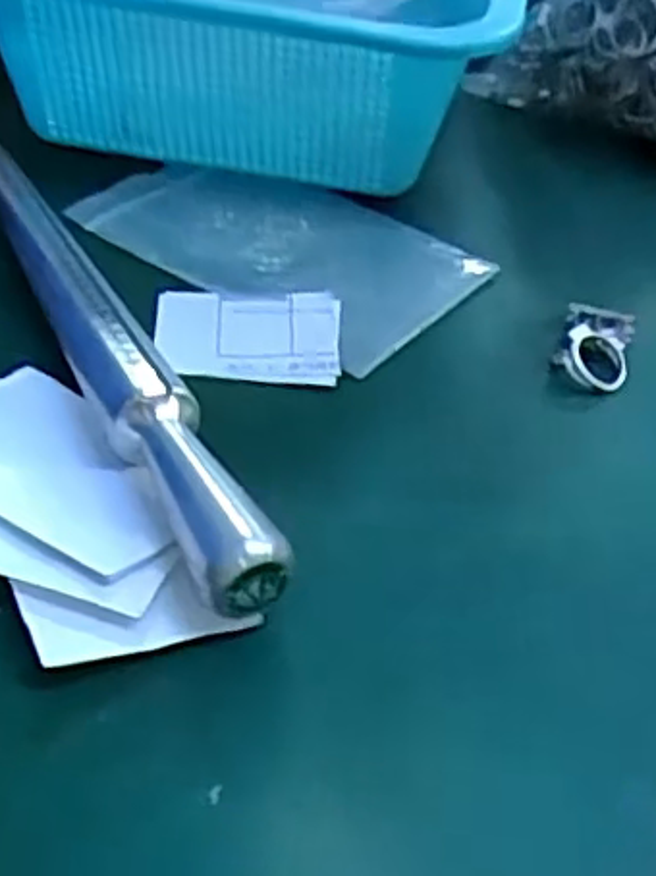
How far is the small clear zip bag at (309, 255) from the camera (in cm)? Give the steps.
Endpoints: (65, 209), (498, 272)
True size ≈ 14.7 cm
Size in pixels = √((498 − 65)² + (272 − 209)²) = 438 px
Focal length ≈ 1100 px
Distance from the camera = focal length × true size ÷ size in pixels = 1100 × 14.7 ÷ 438 = 36.9 cm
